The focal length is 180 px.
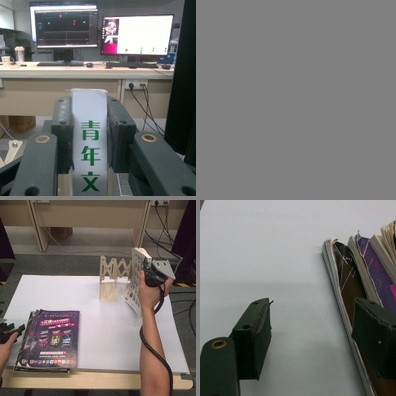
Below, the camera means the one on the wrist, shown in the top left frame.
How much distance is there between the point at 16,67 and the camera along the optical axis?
1447 millimetres

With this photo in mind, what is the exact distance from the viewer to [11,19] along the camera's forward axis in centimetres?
417.0

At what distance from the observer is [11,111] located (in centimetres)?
147.6

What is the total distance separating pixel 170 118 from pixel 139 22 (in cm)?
88.5

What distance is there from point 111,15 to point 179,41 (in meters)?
0.761

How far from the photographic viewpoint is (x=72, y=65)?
1626 mm

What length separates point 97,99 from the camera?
88 millimetres

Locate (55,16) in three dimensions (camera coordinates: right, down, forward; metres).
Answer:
(-0.393, -0.760, 1.614)

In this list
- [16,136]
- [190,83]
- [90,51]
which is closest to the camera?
[190,83]

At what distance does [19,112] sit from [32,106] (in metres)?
0.136

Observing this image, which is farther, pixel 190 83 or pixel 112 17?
pixel 112 17

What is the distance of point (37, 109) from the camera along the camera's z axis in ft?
4.877

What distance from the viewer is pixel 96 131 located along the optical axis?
87mm

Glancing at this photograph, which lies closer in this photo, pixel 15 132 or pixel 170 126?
pixel 170 126

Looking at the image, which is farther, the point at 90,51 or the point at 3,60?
the point at 90,51

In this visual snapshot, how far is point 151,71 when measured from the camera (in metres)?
1.485

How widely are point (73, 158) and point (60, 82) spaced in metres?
1.380

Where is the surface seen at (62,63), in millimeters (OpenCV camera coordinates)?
(-351, -341, 1713)

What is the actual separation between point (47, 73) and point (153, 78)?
0.832 m

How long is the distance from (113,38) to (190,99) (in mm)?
863

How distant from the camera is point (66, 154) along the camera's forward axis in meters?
0.077

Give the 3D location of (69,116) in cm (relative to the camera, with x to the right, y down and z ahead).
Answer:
(-1.4, 0.9, 8.2)

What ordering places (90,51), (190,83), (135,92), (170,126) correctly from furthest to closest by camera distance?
(90,51)
(135,92)
(170,126)
(190,83)
